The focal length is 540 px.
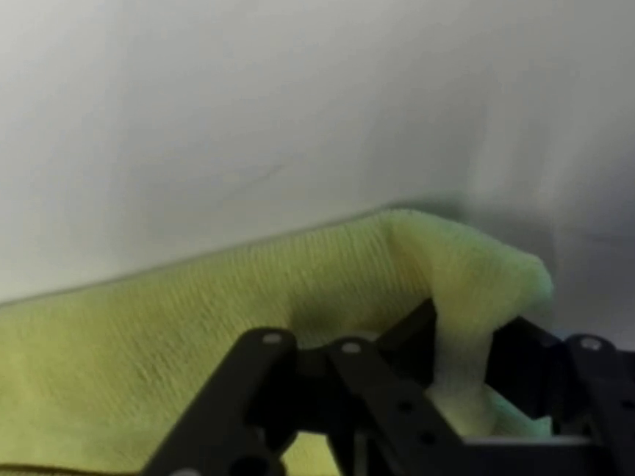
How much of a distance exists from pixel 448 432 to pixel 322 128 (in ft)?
0.281

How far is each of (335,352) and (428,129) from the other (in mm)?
66

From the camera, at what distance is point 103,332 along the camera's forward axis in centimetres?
16.0

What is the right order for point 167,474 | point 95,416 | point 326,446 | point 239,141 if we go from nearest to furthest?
point 167,474 → point 326,446 → point 239,141 → point 95,416

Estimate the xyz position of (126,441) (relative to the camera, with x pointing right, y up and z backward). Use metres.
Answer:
(-0.059, -0.063, -0.171)

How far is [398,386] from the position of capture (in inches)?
4.01

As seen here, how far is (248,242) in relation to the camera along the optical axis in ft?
0.512

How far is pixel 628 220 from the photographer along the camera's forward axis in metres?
0.159

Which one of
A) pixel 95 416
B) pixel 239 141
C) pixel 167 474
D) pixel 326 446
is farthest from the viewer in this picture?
pixel 95 416

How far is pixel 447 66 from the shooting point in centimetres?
13.9

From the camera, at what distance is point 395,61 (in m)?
0.138

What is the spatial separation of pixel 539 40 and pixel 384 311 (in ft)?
0.278

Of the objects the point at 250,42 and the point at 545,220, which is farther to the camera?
the point at 545,220

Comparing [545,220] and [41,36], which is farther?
[545,220]

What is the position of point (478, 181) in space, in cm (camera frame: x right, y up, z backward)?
(4.6, 1.6, -15.2)

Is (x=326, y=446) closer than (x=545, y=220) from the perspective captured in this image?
Yes

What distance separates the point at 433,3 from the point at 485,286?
73 mm

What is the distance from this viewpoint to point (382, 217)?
0.498ft

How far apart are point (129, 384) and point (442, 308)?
0.094m

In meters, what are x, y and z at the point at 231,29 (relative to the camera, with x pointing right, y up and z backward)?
(-0.021, 0.051, -0.133)

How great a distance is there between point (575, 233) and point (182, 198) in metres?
0.116

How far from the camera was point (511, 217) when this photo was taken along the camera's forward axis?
0.157 meters

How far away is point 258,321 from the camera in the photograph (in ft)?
0.517
